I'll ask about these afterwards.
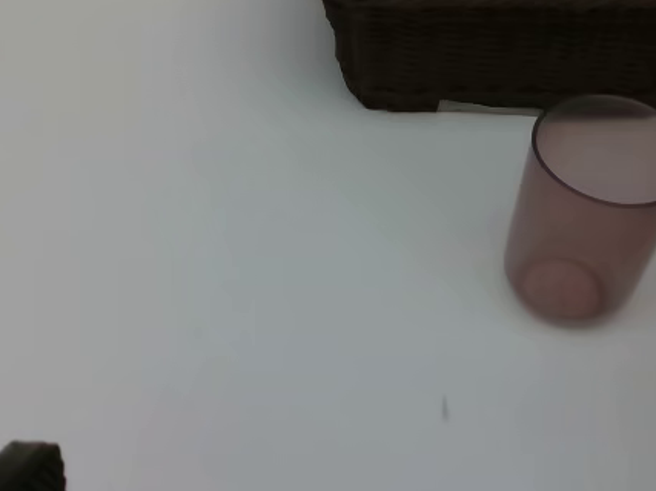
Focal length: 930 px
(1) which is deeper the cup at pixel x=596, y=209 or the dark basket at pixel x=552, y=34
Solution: The dark basket
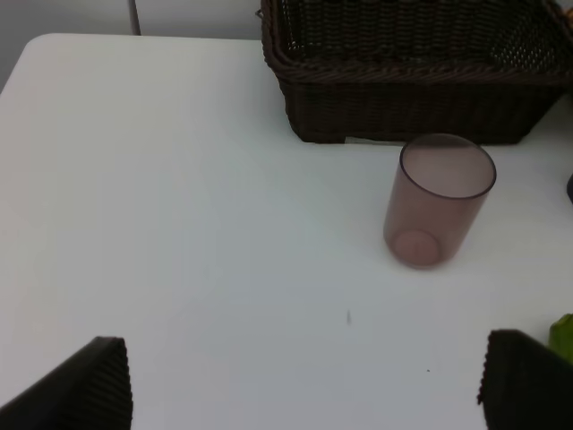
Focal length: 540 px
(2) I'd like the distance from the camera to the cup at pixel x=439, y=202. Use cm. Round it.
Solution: ~38 cm
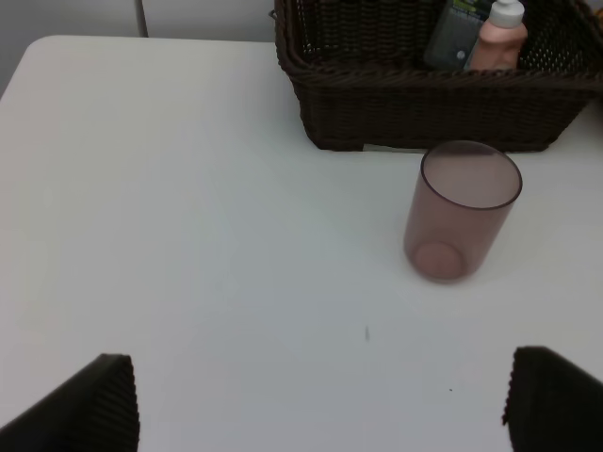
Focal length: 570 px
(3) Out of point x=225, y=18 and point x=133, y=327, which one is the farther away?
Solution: Point x=225, y=18
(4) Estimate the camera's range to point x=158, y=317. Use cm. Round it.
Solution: ~41 cm
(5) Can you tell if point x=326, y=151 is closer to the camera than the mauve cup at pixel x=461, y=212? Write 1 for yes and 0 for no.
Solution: 0
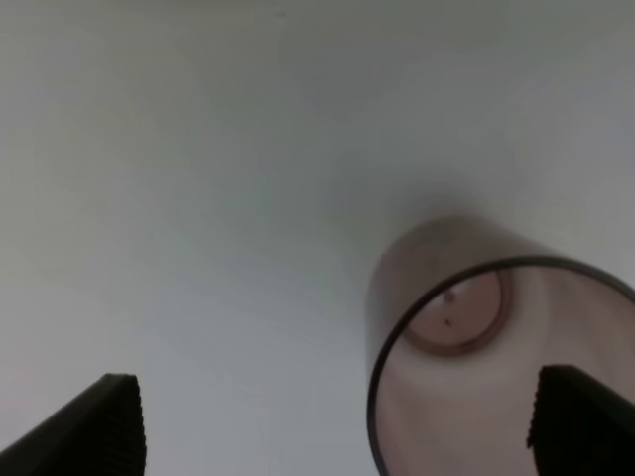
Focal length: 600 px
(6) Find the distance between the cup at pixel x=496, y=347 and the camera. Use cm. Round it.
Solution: ~22 cm
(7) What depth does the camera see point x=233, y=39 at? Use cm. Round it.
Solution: ~21 cm
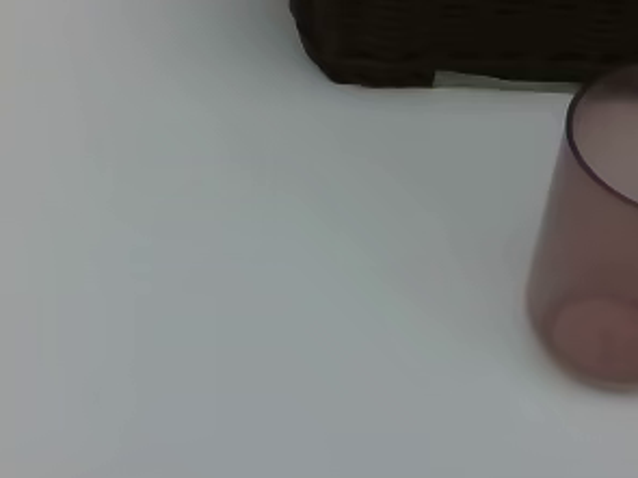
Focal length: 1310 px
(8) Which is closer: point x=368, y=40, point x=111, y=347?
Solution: Point x=111, y=347
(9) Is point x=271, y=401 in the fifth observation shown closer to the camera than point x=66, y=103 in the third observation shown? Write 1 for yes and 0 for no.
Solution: 1
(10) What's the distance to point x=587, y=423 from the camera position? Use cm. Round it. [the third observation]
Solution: ~9 cm
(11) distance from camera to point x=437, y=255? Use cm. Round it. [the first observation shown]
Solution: ~47 cm
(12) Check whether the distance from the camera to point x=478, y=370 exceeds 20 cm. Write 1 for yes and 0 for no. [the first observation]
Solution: 1
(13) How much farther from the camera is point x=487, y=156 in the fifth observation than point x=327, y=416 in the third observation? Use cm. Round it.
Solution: 15 cm
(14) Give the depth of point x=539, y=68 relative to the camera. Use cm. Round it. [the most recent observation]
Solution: ~53 cm
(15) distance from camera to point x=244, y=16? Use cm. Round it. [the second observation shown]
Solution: ~66 cm
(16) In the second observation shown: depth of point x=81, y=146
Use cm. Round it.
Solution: ~52 cm
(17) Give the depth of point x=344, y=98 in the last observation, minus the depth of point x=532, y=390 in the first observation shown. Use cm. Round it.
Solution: 12 cm
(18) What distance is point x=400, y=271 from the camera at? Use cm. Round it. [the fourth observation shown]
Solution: ~22 cm
